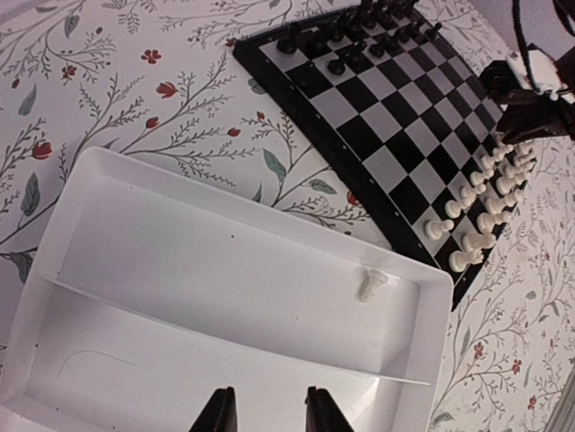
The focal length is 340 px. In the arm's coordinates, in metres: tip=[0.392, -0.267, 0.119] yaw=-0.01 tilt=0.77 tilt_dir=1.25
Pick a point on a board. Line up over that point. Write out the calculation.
Board: pixel (404, 123)
Going straight down, the gripper lands at: (222, 363)
Error right in the image ≈ 0.149 m
Error up in the image ≈ 0.191 m
Image right, in the arm's axes = (cos(yaw), sin(yaw)) = (cos(-0.01), sin(-0.01)) = (1.000, -0.010)
Image up, in the arm's axes = (-sin(yaw), cos(yaw)) = (0.010, 1.000)
Move = error right * image right + error up * image up = 0.149 * (1.000, -0.010) + 0.191 * (0.010, 1.000) = (0.151, 0.190) m
New position = tip + move = (0.392, -0.267) + (0.151, 0.190) = (0.543, -0.077) m
Length of the move = sqrt(0.151^2 + 0.190^2) = 0.243 m
Lined up before moving (within 0.02 m)? 0.243 >= 0.02, so no
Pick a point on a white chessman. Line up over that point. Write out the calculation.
White chessman: pixel (461, 260)
Going straight down, the gripper lands at: (222, 363)
Error right in the image ≈ 0.183 m
Error up in the image ≈ 0.068 m
Image right, in the arm's axes = (cos(yaw), sin(yaw)) = (cos(-0.01), sin(-0.01)) = (1.000, -0.010)
Image up, in the arm's axes = (-sin(yaw), cos(yaw)) = (0.010, 1.000)
Move = error right * image right + error up * image up = 0.183 * (1.000, -0.010) + 0.068 * (0.010, 1.000) = (0.184, 0.066) m
New position = tip + move = (0.392, -0.267) + (0.184, 0.066) = (0.576, -0.201) m
Length of the move = sqrt(0.184^2 + 0.066^2) = 0.195 m
Lined up before moving (within 0.02 m)? 0.195 >= 0.02, so no
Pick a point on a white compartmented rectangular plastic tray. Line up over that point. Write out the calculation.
White compartmented rectangular plastic tray: pixel (173, 290)
Going straight down, the gripper lands at: (222, 363)
Error right in the image ≈ -0.031 m
Error up in the image ≈ 0.045 m
Image right, in the arm's axes = (cos(yaw), sin(yaw)) = (cos(-0.01), sin(-0.01)) = (1.000, -0.010)
Image up, in the arm's axes = (-sin(yaw), cos(yaw)) = (0.010, 1.000)
Move = error right * image right + error up * image up = -0.031 * (1.000, -0.010) + 0.045 * (0.010, 1.000) = (-0.031, 0.045) m
New position = tip + move = (0.392, -0.267) + (-0.031, 0.045) = (0.361, -0.222) m
Length of the move = sqrt((-0.031)^2 + 0.045^2) = 0.055 m
Lined up before moving (within 0.02 m)? 0.055 >= 0.02, so no
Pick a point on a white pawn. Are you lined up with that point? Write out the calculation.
White pawn: pixel (434, 229)
Going straight down, the gripper lands at: (222, 363)
Error right in the image ≈ 0.158 m
Error up in the image ≈ 0.093 m
Image right, in the arm's axes = (cos(yaw), sin(yaw)) = (cos(-0.01), sin(-0.01)) = (1.000, -0.010)
Image up, in the arm's axes = (-sin(yaw), cos(yaw)) = (0.010, 1.000)
Move = error right * image right + error up * image up = 0.158 * (1.000, -0.010) + 0.093 * (0.010, 1.000) = (0.159, 0.091) m
New position = tip + move = (0.392, -0.267) + (0.159, 0.091) = (0.551, -0.176) m
Length of the move = sqrt(0.159^2 + 0.091^2) = 0.183 m
Lined up (within 0.02 m)? 0.183 >= 0.02, so no
